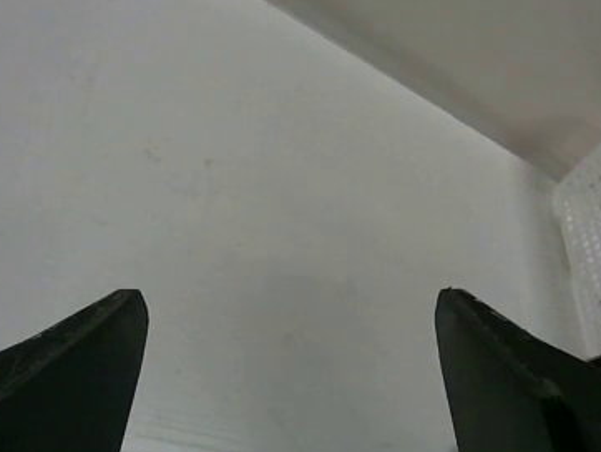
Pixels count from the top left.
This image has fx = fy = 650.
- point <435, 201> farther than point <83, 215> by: 24.6cm
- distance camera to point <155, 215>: 39.5cm
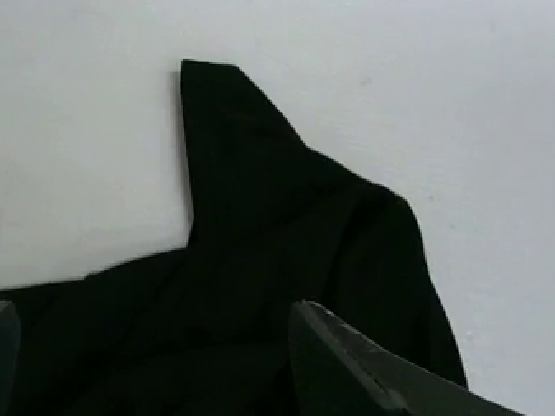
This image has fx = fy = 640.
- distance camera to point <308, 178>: 30.5cm
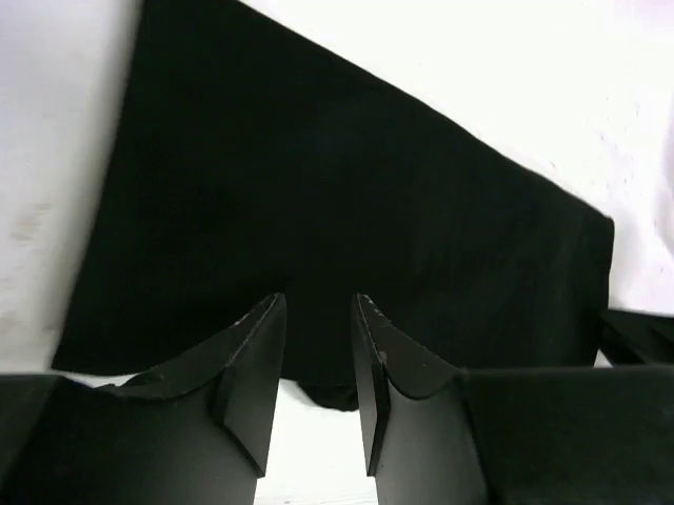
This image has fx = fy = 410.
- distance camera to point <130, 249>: 16.6cm
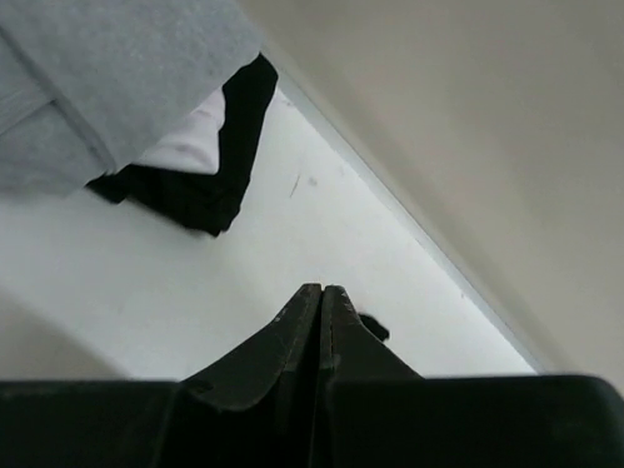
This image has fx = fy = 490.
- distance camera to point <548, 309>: 51.9cm
